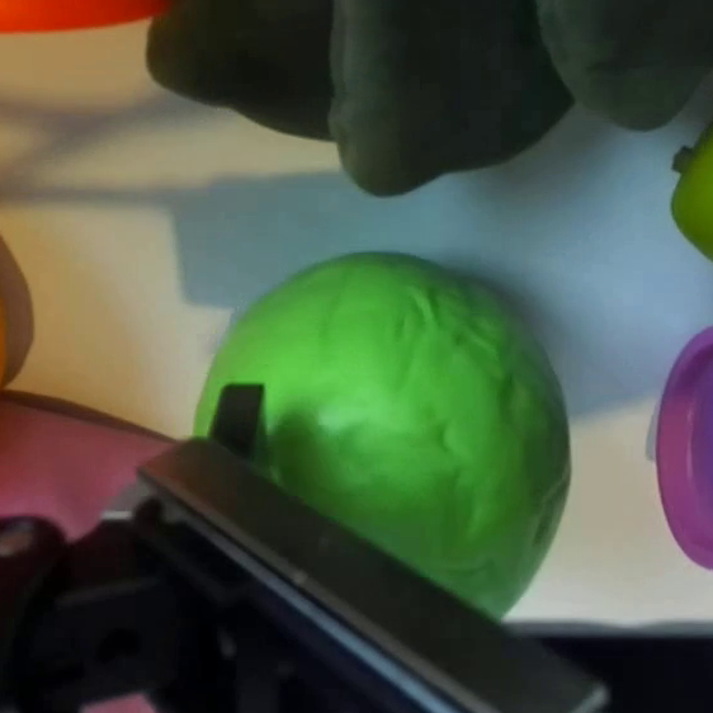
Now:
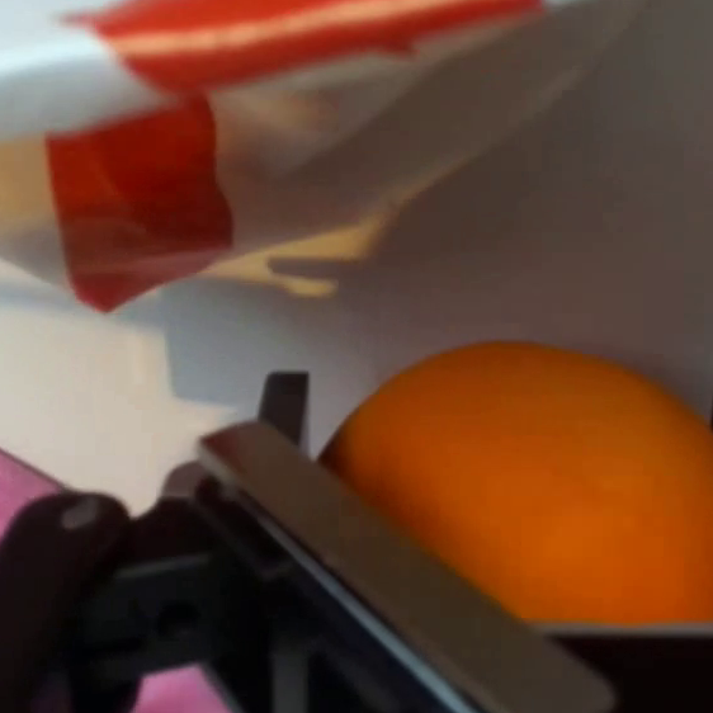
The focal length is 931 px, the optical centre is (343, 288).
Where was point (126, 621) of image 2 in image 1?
on the gripper
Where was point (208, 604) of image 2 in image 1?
on the gripper
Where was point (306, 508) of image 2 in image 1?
on the gripper
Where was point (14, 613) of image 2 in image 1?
on the gripper
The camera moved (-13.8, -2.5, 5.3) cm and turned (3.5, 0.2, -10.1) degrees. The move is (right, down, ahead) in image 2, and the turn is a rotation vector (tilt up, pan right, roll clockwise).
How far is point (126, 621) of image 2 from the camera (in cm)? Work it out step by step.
Match in image 1: it moves with the camera, so can't triangulate
Estimated depth ≈ 10.8 cm
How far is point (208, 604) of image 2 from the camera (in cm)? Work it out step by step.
Match in image 1: it moves with the camera, so can't triangulate
Estimated depth ≈ 11.2 cm
